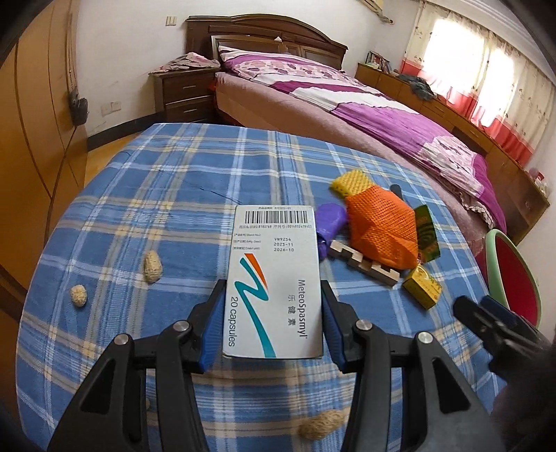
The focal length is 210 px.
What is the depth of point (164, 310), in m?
0.133
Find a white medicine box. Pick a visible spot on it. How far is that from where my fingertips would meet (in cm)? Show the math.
Where the fingertips would meet: pixel (275, 285), depth: about 13.1 cm
White medicine box: pixel (274, 282), depth: about 10.7 cm
Ahead = object depth - fingertip depth = 10.7 - 13.1 = -2.4 cm
Right of the fingertips: about 0.0 cm
Down from the fingertips: about -0.8 cm
Straight-line distance = sqrt(ahead^2 + right^2 + down^2) = sqrt((-2.4)^2 + 0.0^2 + (-0.8)^2) = 2.5 cm
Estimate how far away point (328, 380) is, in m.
0.118
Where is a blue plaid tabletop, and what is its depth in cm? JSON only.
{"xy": [174, 195], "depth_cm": 20.8}
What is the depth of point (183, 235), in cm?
17.8
